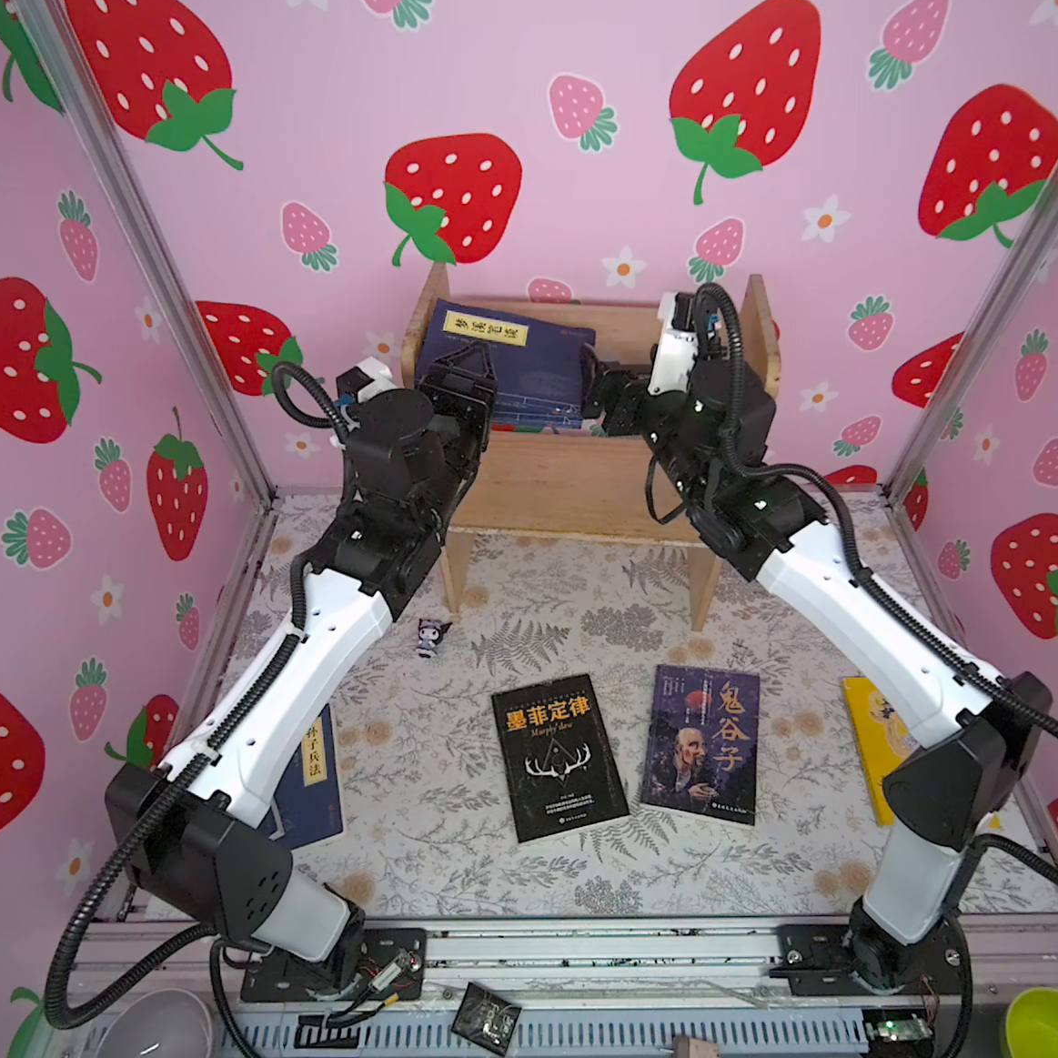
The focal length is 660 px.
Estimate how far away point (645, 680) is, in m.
0.994
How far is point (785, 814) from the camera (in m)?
0.864
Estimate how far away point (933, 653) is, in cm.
48.1
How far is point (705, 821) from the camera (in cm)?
85.5
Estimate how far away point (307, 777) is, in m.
0.884
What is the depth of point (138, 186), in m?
0.855
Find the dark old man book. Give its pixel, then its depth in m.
(702, 744), 0.912 m
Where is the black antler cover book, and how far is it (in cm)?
(562, 775), 88.4 cm
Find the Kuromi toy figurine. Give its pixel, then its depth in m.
(429, 632), 1.011 m
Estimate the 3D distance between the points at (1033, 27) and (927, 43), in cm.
11.2
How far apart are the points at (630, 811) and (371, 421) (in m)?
0.607
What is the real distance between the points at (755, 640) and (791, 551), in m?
0.548
